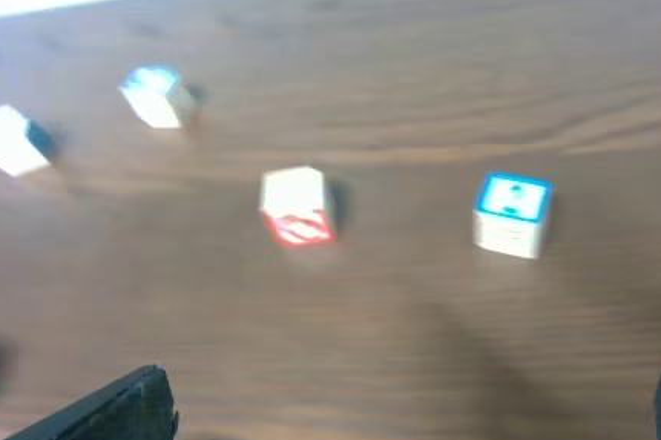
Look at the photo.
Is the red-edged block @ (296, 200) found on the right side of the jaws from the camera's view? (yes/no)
no
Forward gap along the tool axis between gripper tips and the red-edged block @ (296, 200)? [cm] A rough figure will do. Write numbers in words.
eighteen centimetres
